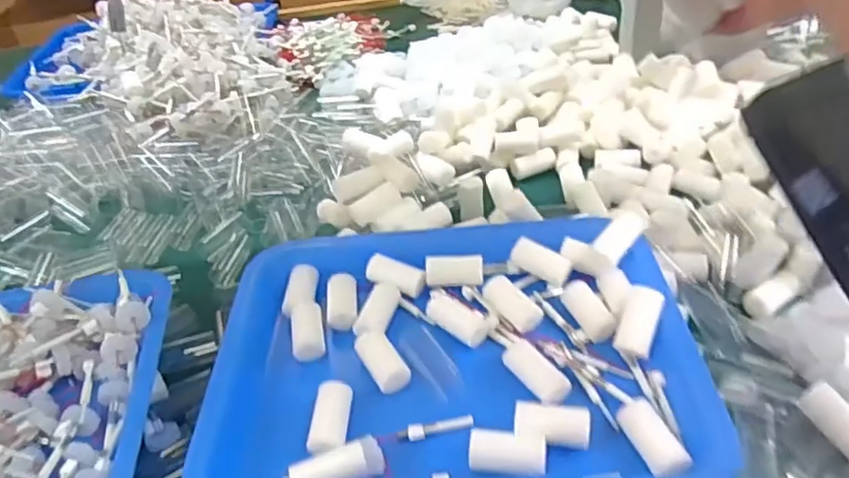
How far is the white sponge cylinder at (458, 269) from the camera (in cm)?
46.7
